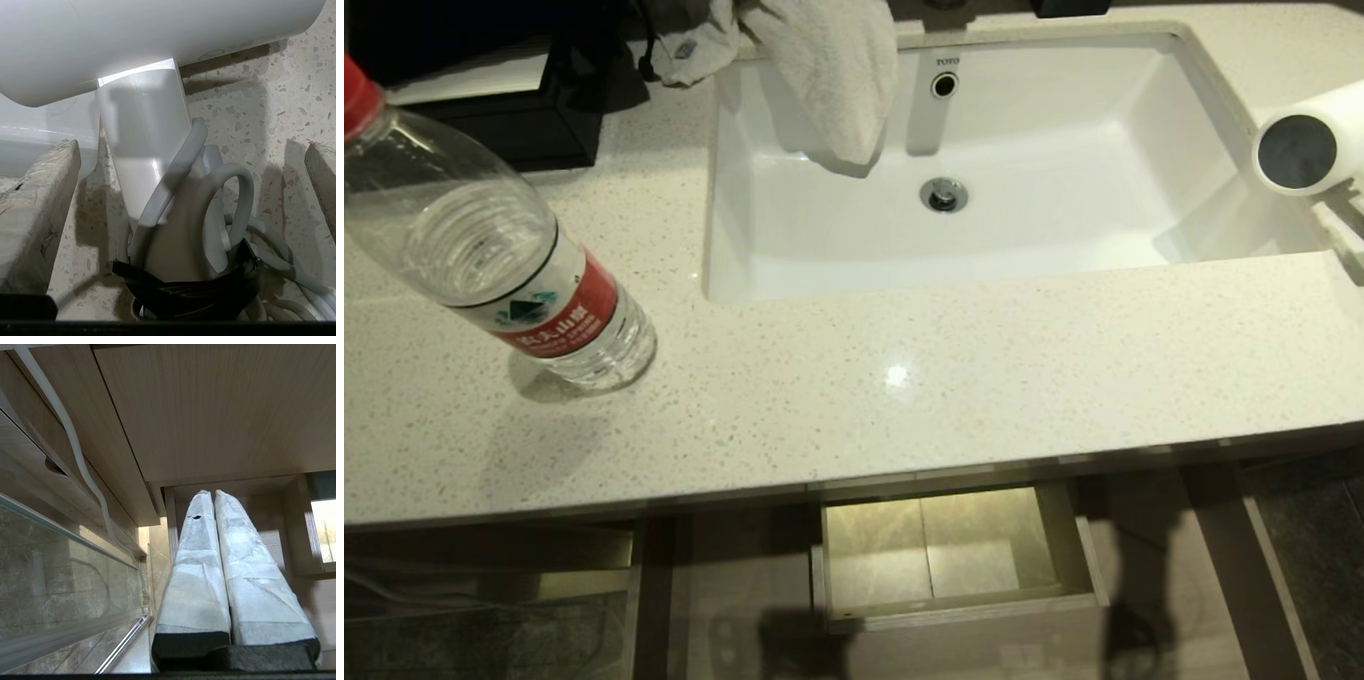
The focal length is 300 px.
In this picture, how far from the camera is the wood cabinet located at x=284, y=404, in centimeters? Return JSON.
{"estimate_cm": 19.2}
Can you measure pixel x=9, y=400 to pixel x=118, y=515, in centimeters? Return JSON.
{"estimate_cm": 20.0}
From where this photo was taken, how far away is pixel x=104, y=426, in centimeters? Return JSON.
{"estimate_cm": 20.2}
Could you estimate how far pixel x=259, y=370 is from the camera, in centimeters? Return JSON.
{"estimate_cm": 15.9}
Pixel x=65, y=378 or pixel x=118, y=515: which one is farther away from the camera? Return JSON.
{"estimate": "pixel x=118, y=515"}
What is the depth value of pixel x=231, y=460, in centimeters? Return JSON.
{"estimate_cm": 26.8}
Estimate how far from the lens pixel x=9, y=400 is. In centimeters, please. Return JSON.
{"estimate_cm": 14.4}
